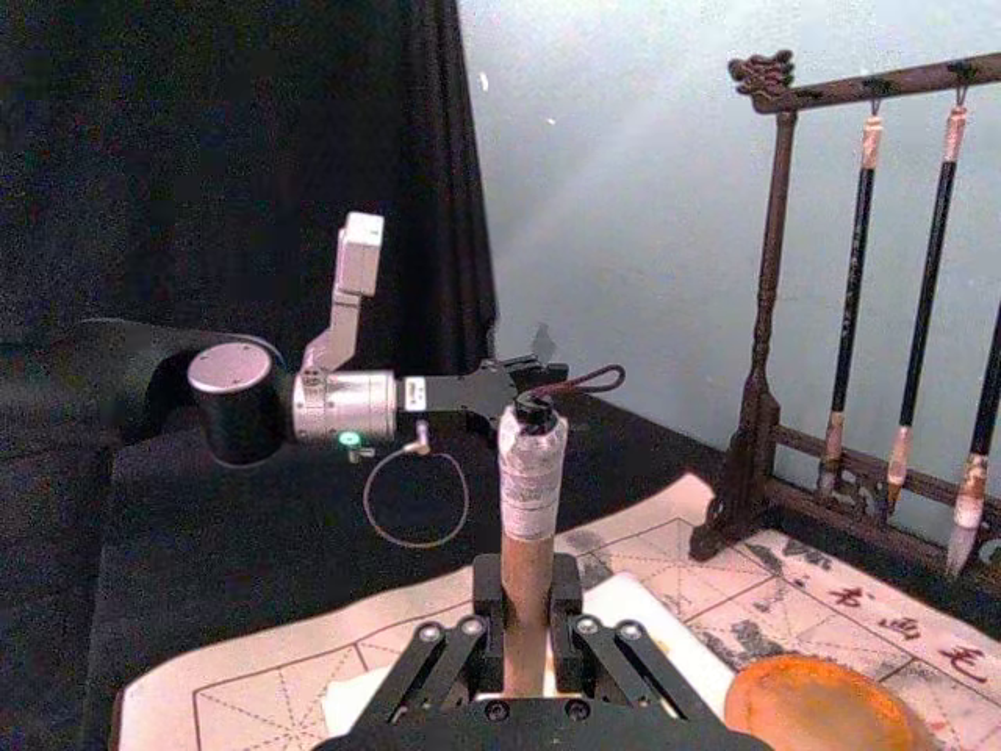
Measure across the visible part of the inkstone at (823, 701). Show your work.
Physical size ≈ 9.3 cm
Edges: (724, 701), (903, 701)
Size in the image = 903 - 724 = 179 px
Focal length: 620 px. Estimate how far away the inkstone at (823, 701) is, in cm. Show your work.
Depth = focal length · physical size / size in the image = 620 · 9.3 / 179 = 32.2 cm
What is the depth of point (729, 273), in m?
0.638
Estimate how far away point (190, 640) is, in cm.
43.0
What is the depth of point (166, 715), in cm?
36.4
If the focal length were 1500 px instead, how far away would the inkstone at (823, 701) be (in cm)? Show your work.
Depth = focal length · physical size / size in the image = 1500 · 9.3 / 179 = 77.9 cm
